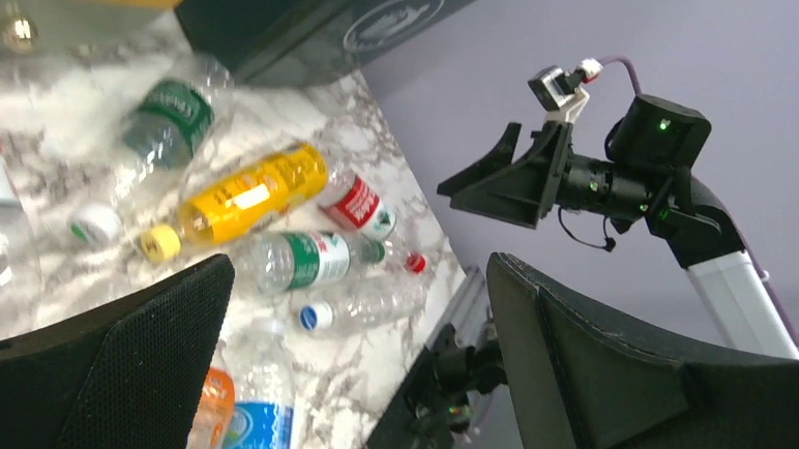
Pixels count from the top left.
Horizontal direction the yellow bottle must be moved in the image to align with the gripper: right.
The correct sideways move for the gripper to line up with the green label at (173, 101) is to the left.
